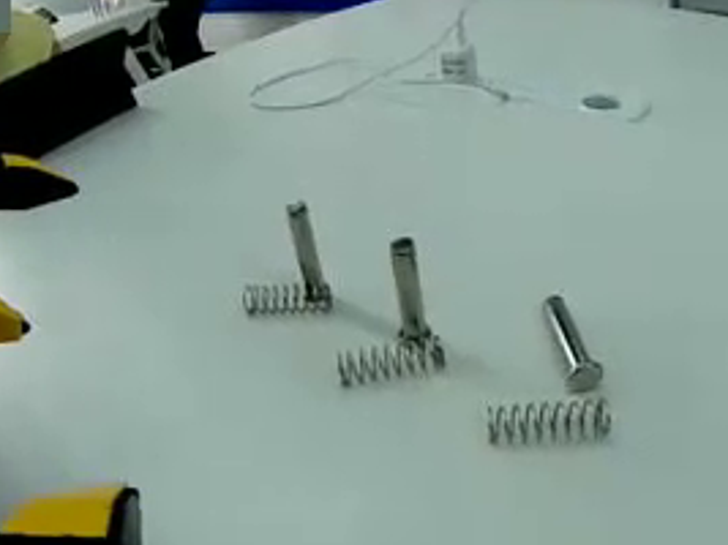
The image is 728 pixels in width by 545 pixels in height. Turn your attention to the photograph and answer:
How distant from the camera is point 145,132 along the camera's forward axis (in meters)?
0.65

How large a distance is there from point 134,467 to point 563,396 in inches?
7.94

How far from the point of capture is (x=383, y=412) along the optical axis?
256 mm

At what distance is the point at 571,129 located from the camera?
478mm

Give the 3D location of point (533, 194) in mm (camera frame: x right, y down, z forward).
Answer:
(120, -55, 393)

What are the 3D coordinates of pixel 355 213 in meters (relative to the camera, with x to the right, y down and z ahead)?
(-0.006, -0.041, 0.407)

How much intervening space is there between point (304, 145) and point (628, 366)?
371 millimetres

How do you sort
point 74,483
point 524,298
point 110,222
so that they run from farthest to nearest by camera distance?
1. point 110,222
2. point 524,298
3. point 74,483

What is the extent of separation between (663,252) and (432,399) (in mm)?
175

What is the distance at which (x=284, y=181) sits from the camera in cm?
47.0

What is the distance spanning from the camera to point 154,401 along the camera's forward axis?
28.0 cm

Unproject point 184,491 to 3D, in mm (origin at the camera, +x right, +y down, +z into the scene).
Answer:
(-81, 97, 232)

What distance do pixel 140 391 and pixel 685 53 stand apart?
74.5 cm

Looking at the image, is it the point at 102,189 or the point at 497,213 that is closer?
the point at 497,213

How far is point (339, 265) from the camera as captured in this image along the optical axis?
1.168 feet

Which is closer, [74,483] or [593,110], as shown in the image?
[74,483]

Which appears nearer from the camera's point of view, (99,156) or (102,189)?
(102,189)

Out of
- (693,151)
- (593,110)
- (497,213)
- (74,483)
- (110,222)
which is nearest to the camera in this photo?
(74,483)

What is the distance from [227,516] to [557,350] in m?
0.17

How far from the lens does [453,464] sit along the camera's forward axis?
226mm

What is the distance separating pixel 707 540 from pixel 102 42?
791mm

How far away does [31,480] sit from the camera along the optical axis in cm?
24.1

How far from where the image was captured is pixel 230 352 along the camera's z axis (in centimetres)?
30.4
